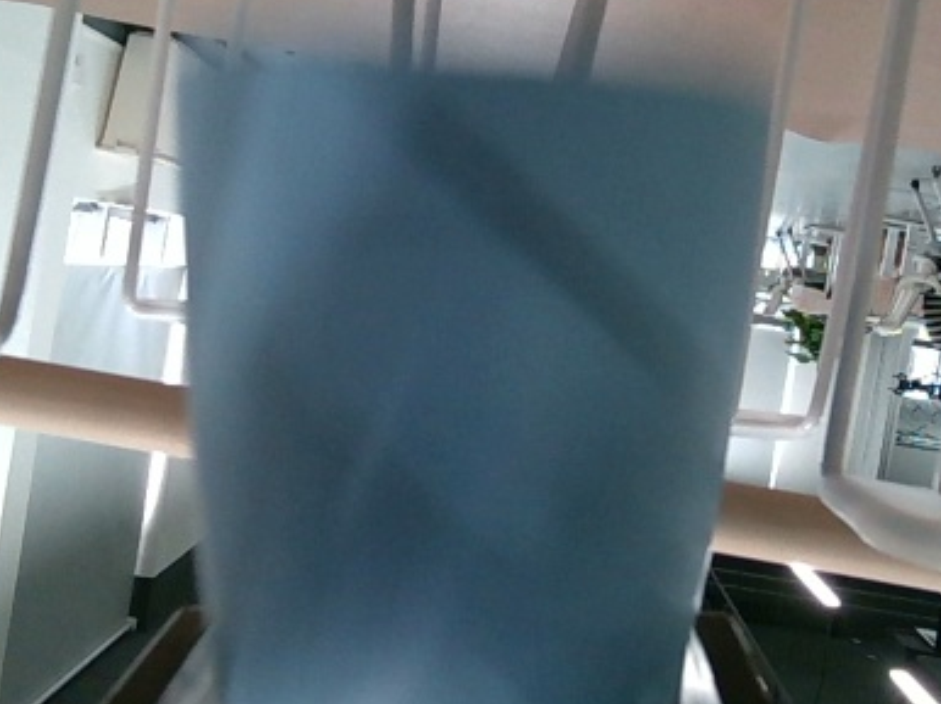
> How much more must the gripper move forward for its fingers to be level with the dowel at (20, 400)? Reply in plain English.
Approximately 14 mm.
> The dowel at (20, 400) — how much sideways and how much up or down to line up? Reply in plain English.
About 82 mm to the left and 40 mm up.
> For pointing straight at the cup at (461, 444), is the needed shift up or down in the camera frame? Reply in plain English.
In the picture, up.
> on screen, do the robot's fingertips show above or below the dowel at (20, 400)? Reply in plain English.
The robot's fingertips appear below the dowel at (20, 400) in the 2D image.
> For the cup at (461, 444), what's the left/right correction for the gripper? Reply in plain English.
It's 5 mm to the right.
